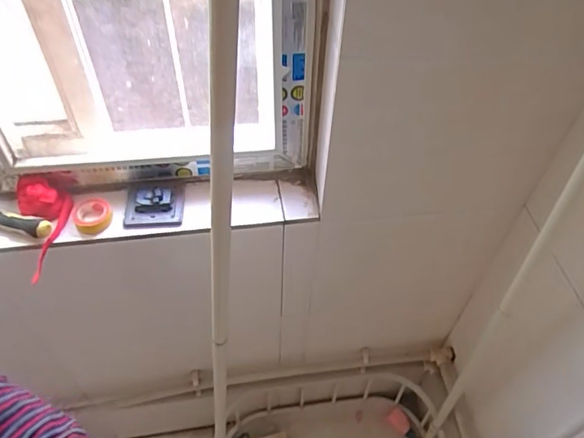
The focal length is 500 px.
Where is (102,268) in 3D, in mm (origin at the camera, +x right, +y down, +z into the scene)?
(-301, 79, 811)

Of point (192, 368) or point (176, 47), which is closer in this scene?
point (176, 47)

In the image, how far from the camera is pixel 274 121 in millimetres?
759

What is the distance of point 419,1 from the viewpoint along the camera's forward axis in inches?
19.01

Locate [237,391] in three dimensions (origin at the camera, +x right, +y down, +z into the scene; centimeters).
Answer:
(-13.0, 41.2, 121.0)

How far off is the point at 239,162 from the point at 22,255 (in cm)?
35.2

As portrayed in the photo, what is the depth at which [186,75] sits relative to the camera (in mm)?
698

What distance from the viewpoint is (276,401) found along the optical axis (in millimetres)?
1431

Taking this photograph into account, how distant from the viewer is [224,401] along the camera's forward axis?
1.216 m

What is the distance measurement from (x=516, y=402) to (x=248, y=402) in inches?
27.06

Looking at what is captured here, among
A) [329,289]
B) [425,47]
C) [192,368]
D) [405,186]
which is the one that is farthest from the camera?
[192,368]

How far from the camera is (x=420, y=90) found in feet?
1.998

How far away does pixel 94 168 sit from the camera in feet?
2.575

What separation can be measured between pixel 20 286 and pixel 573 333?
0.896 meters

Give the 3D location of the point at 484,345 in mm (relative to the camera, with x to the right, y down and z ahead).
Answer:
(404, 265, 1040)

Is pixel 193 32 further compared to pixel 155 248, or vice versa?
pixel 155 248

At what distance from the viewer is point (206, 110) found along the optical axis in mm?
739

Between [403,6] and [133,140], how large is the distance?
1.981 feet

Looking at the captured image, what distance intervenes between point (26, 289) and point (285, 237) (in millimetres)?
409

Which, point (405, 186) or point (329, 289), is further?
point (329, 289)

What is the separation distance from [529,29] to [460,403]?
90.8 cm

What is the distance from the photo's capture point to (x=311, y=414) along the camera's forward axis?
4.679 ft

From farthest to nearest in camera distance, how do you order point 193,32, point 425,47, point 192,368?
point 192,368
point 193,32
point 425,47
